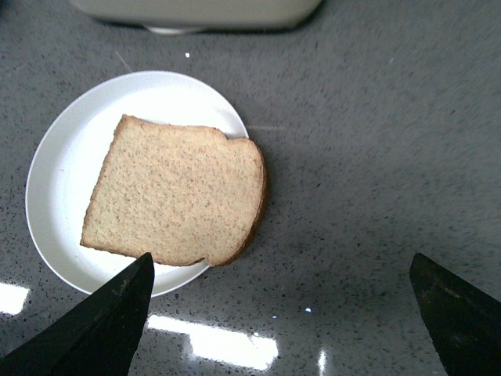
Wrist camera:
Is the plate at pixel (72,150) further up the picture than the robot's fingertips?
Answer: Yes.
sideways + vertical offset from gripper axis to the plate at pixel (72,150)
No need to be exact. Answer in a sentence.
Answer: Go 168 mm left and 37 mm down.
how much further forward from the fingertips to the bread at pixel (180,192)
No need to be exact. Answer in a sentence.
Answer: I'd say 125 mm.
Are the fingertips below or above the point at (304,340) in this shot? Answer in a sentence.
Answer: In the shot, the fingertips are above the point at (304,340).
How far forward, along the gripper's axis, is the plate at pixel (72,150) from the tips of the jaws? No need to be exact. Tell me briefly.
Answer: 181 mm forward.
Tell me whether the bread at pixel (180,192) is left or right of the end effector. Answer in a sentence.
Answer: I'd say left.
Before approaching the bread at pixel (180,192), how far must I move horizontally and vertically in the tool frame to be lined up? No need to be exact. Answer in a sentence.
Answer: Move 61 mm left and 47 mm down.
